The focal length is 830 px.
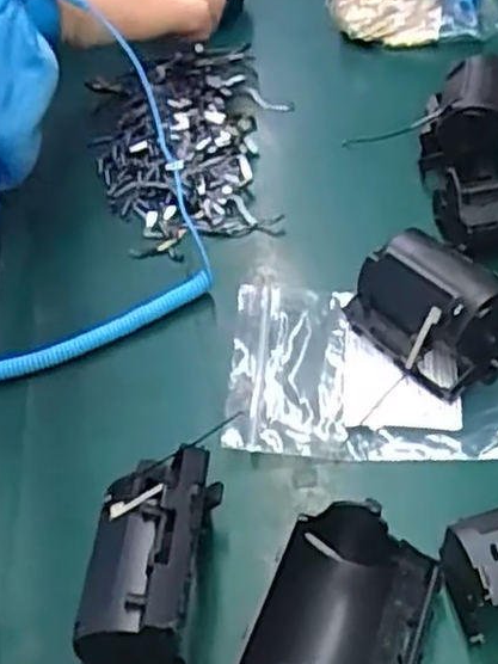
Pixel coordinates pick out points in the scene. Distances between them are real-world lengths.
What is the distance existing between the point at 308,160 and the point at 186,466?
0.27 m

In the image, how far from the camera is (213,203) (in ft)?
1.52

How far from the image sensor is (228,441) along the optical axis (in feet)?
1.11

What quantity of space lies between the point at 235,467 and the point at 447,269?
0.12m

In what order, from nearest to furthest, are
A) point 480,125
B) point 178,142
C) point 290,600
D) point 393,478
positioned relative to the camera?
point 290,600, point 393,478, point 480,125, point 178,142

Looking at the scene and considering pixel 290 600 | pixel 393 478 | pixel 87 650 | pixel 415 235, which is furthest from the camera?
pixel 415 235

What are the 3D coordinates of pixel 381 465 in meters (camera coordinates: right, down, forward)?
(0.054, 0.054, 0.332)

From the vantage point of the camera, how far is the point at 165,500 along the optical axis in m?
0.28

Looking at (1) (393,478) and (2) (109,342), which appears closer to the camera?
(1) (393,478)

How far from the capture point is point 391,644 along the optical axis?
27.1cm

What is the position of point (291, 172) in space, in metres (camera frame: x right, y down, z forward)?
(0.027, -0.096, 0.515)

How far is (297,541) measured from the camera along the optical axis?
298 mm

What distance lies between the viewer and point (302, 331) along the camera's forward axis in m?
0.39

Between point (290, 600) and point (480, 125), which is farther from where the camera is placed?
point (480, 125)

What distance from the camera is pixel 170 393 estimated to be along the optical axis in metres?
0.39

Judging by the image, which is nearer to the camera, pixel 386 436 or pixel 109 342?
pixel 386 436

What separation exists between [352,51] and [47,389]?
32.5 cm

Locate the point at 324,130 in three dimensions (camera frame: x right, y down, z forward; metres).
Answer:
(0.046, -0.121, 0.511)

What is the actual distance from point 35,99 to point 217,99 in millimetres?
135

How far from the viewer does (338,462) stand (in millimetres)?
336

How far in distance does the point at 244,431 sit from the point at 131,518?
7.2cm

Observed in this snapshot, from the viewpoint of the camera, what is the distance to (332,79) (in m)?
0.57

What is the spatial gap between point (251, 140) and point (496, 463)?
263 mm
